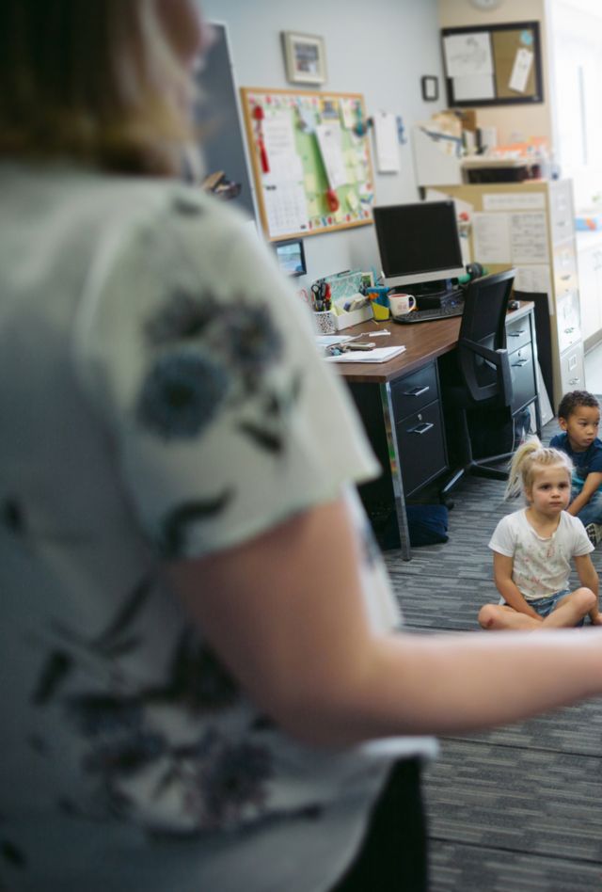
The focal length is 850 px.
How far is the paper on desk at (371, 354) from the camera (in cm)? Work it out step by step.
Edges: (327, 358), (405, 350)
Real size parallel to the image plane ~ 30.9 cm
Apparent size = sqrt((405 - 327)**2 + (358 - 350)**2) = 78 px
Depth = focal length * real size / apparent size = 850 * 30.9 / 78 = 336.7 cm
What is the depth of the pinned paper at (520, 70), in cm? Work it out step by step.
Edges: (527, 48), (515, 92)
Real size parallel to the image plane ~ 27.0 cm
Apparent size = sqrt((527 - 515)**2 + (92 - 48)**2) = 46 px
Depth = focal length * real size / apparent size = 850 * 27.0 / 46 = 498.9 cm
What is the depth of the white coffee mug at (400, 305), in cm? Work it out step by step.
Edges: (389, 305), (416, 305)
Real size parallel to the image plane ~ 13.0 cm
Apparent size = 416 - 389 = 27 px
Depth = focal length * real size / apparent size = 850 * 13.0 / 27 = 409.3 cm
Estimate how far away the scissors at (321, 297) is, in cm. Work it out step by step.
Edges: (320, 279), (322, 312)
Real size parallel to the image plane ~ 15.7 cm
Apparent size = sqrt((322 - 320)**2 + (312 - 279)**2) = 33 px
Depth = focal length * real size / apparent size = 850 * 15.7 / 33 = 404.4 cm
